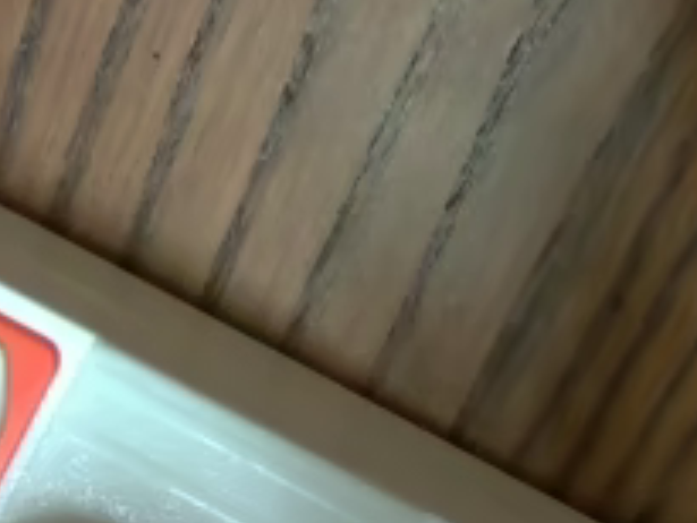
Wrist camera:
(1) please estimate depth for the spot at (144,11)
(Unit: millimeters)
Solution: It's about 119 mm away.
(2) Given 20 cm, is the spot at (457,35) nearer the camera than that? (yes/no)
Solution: Yes
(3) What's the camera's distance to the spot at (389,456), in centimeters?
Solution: Maybe 10.5 cm.
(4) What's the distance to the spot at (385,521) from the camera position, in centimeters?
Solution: The camera is 9.8 cm from the spot at (385,521).
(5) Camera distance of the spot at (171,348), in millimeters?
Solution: It's about 109 mm away.
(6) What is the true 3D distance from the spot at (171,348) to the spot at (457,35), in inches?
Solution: Roughly 1.6 in in a straight line.
